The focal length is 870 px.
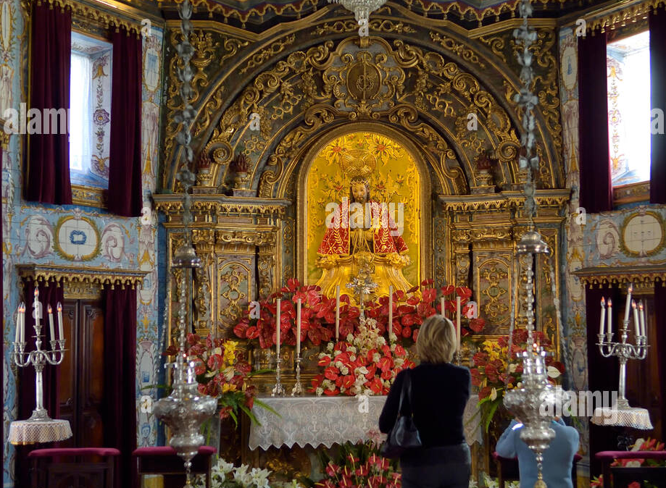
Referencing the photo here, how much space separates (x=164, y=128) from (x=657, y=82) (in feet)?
18.3

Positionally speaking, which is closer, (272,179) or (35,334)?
(35,334)

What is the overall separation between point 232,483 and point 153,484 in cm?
211

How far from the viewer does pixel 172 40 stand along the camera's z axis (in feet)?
32.8

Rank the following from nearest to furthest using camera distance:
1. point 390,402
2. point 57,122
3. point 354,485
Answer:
point 390,402
point 354,485
point 57,122

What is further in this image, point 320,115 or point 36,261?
point 320,115

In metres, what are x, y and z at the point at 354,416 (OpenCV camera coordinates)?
(0.22, 1.79, 9.02)

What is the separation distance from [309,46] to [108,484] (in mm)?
5790

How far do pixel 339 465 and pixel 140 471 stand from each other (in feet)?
8.86

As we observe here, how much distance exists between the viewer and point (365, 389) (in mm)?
9161

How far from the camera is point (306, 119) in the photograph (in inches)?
424

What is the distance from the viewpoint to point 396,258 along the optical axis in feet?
34.6

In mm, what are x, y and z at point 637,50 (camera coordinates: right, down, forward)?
(3442, -2192, 9782)

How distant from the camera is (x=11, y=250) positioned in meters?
8.83

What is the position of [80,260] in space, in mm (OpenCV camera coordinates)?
(-2698, 175, 9439)

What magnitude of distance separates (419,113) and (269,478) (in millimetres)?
4682

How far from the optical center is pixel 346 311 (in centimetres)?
1006

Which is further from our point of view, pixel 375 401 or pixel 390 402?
pixel 375 401

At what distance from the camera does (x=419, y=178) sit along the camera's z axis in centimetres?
1083

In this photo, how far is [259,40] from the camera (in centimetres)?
1063

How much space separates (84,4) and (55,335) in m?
3.61

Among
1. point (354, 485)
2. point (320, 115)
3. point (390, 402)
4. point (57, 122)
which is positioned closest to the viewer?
point (390, 402)

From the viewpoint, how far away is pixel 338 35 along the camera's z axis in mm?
10650
